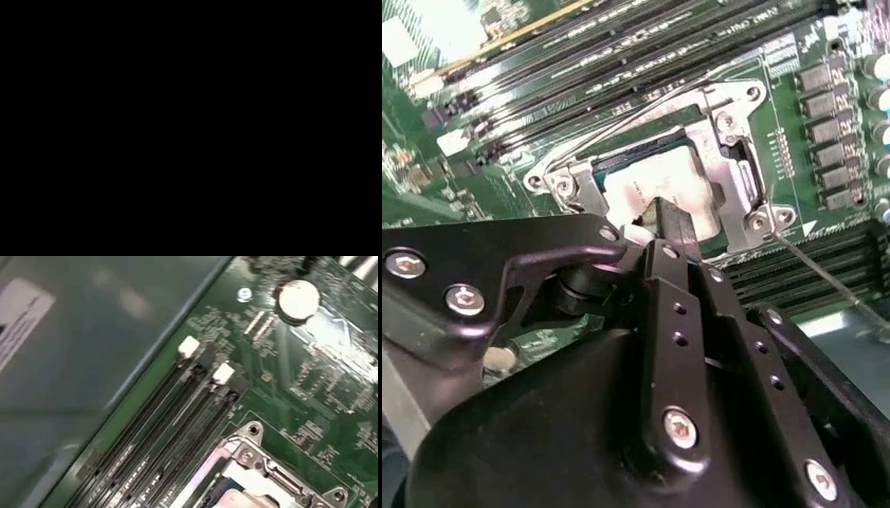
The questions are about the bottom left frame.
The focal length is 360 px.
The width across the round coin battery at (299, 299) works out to 2.1 cm.
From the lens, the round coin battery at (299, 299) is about 18.3 cm away.
